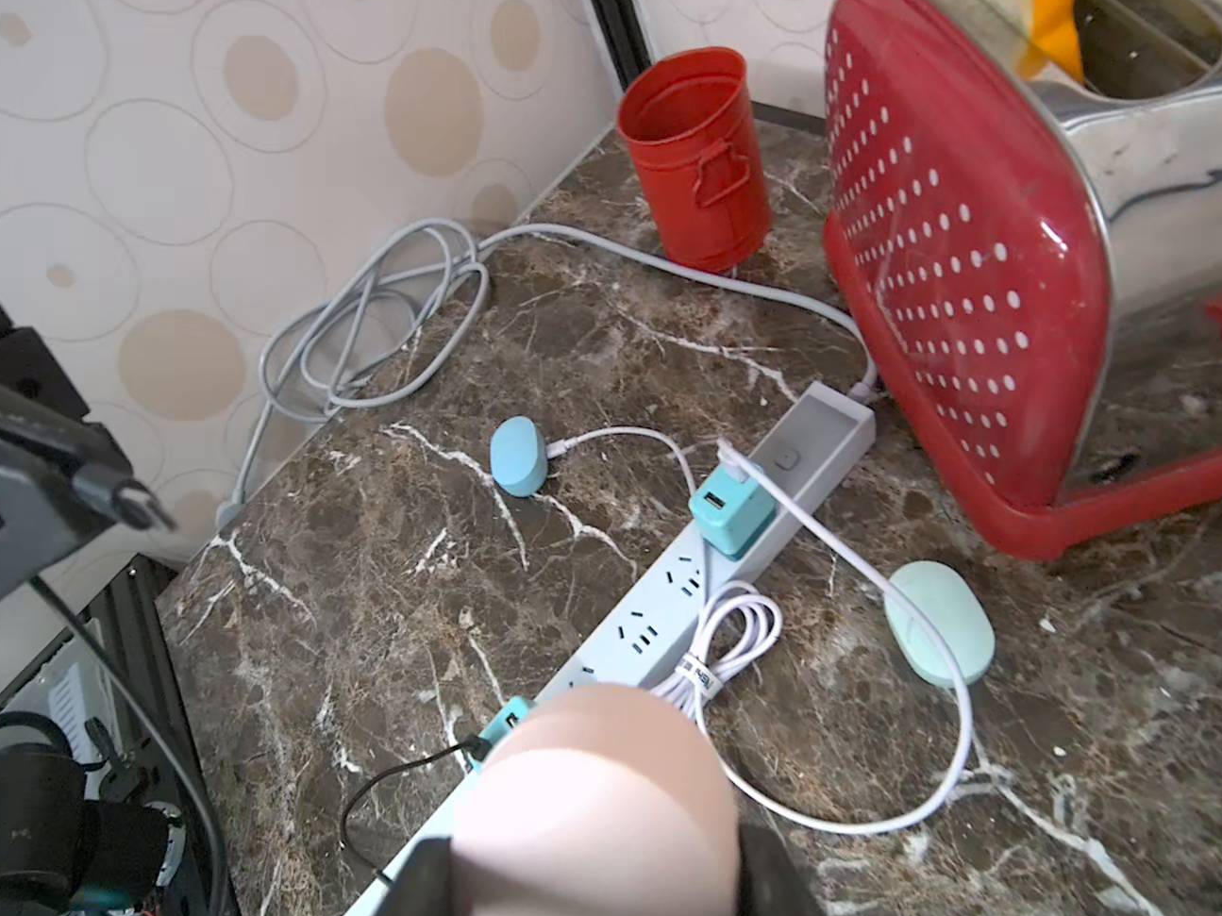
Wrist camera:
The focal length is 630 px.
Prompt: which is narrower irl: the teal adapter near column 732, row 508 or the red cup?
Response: The teal adapter.

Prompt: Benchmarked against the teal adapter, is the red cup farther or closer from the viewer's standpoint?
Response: Farther.

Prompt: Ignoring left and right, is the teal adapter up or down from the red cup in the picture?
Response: Down.

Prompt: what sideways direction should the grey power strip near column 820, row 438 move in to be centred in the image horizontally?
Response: Left.

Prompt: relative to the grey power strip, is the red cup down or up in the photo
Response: Up.

